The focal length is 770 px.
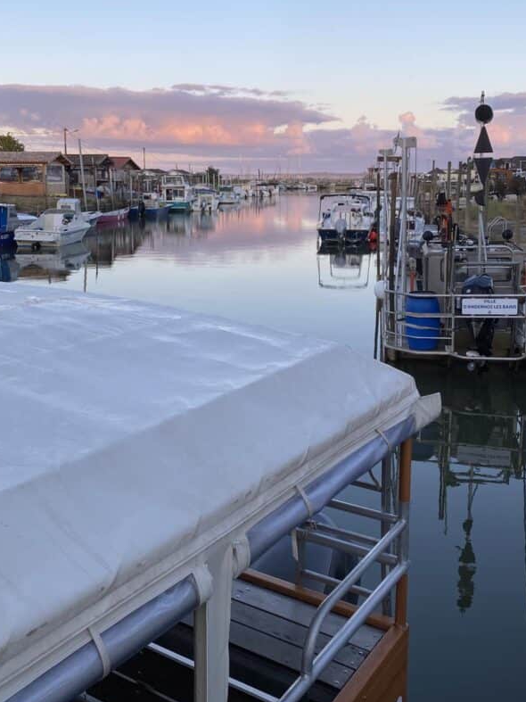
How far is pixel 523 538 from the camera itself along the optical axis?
27.1 feet

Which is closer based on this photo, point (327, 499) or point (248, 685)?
point (327, 499)

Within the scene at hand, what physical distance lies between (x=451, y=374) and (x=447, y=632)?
8163 millimetres

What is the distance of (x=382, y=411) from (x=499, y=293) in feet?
35.6

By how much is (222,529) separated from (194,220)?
68.1 meters

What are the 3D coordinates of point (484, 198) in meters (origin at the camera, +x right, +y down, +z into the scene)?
(3.93, -2.70, 13.45)

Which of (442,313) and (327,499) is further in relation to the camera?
(442,313)

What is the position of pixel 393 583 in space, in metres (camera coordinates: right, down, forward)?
(0.62, 1.10, 3.66)

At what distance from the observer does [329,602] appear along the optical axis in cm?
295

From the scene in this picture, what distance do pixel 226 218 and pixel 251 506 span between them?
70572 millimetres

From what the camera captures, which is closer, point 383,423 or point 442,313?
point 383,423

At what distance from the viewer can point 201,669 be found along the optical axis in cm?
233

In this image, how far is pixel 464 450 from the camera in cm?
1120

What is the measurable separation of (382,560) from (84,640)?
2130 millimetres

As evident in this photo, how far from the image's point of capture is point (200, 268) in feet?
109

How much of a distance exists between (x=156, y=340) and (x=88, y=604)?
5.87 feet

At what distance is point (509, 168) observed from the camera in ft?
252

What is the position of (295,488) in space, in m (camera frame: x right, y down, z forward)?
(0.12, 0.49, 2.74)

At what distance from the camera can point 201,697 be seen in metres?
2.36

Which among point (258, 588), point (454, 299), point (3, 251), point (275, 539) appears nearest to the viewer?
point (275, 539)

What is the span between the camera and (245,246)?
43.5 m

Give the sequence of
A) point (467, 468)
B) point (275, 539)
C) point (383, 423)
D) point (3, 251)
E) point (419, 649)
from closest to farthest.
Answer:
point (275, 539) < point (383, 423) < point (419, 649) < point (467, 468) < point (3, 251)

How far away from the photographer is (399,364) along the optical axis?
1455cm
